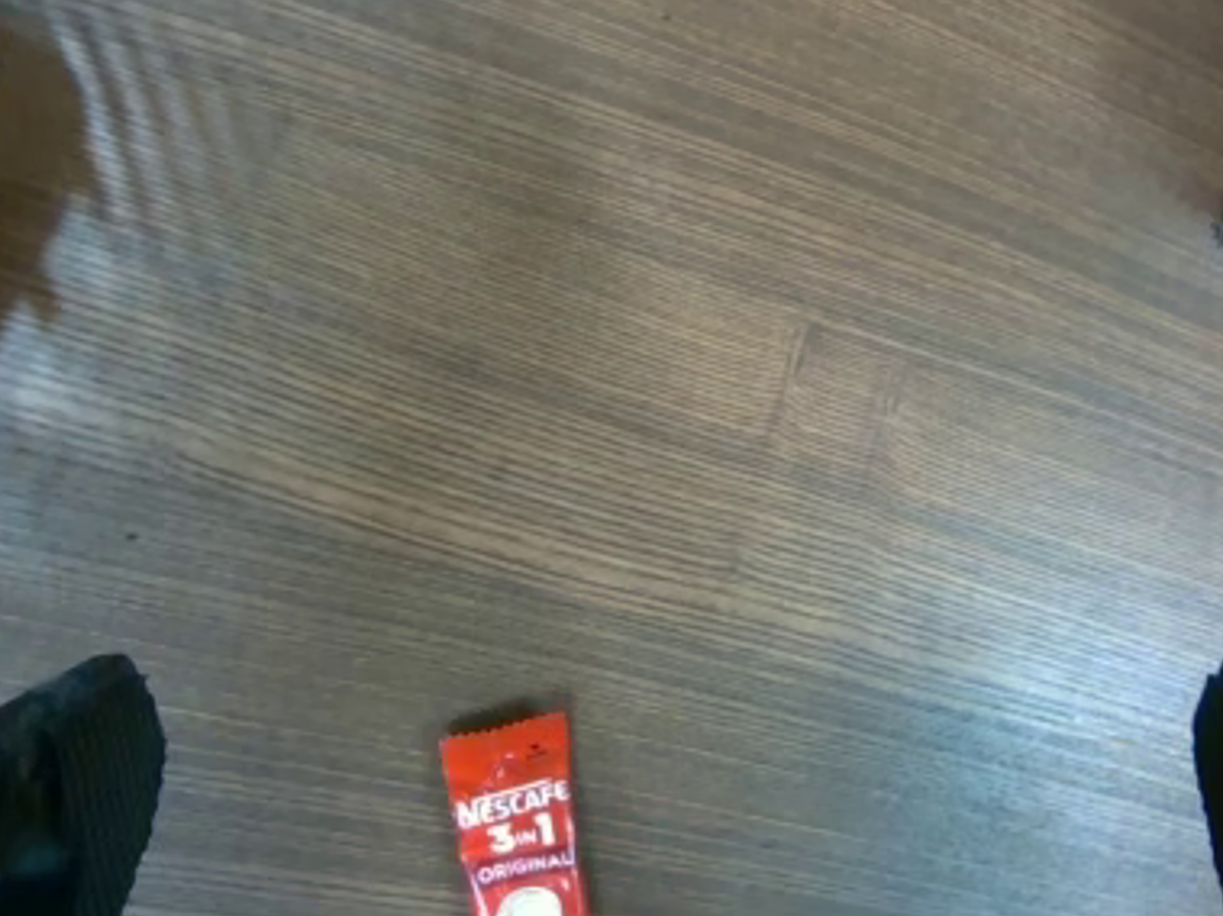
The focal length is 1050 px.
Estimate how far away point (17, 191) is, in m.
0.27
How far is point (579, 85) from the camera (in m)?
0.32
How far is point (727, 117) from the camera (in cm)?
33.1
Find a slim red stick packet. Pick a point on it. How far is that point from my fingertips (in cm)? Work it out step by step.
Where the fingertips would meet: at (675, 712), depth ≈ 9.5 cm
Slim red stick packet: at (505, 762), depth ≈ 28.4 cm
Ahead = object depth - fingertip depth = 28.4 - 9.5 = 18.9 cm
Right of the fingertips ≈ -4.8 cm
Down from the fingertips ≈ 8.1 cm
Straight-line distance = √(ahead² + right² + down²) = √(18.9² + (-4.8)² + 8.1²) = 21.1 cm
